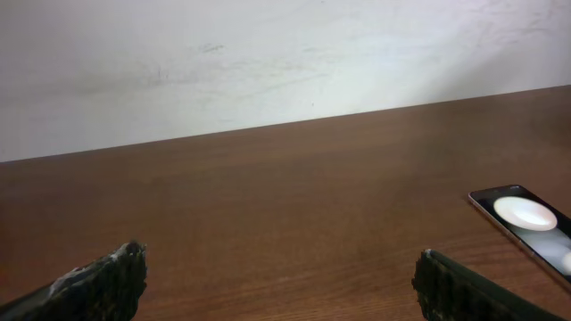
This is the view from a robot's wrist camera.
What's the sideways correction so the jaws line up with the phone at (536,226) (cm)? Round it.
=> 28 centimetres right
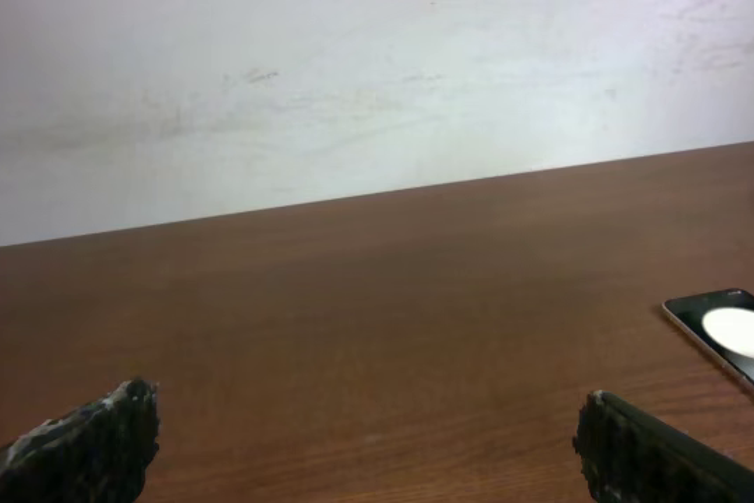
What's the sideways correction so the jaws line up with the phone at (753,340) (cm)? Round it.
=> 27 centimetres right
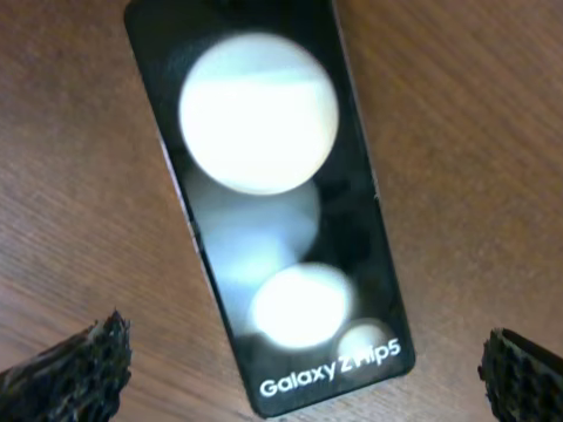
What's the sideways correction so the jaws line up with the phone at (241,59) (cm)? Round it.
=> 3 centimetres left
